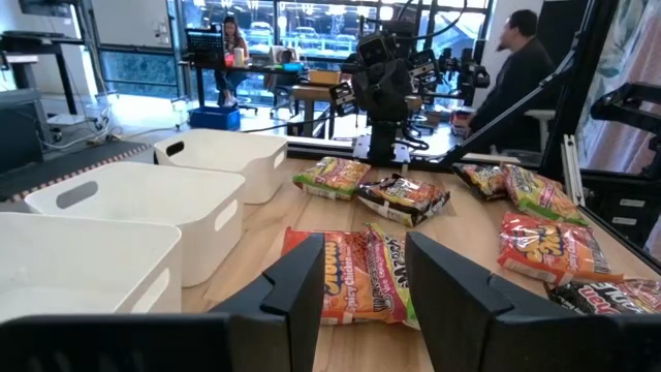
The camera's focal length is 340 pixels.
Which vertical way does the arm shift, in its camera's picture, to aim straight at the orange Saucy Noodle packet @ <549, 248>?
Down
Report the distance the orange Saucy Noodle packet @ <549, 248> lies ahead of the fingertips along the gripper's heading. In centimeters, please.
26.5 cm
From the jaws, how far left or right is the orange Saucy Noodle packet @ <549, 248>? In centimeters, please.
Right by 25.7 cm
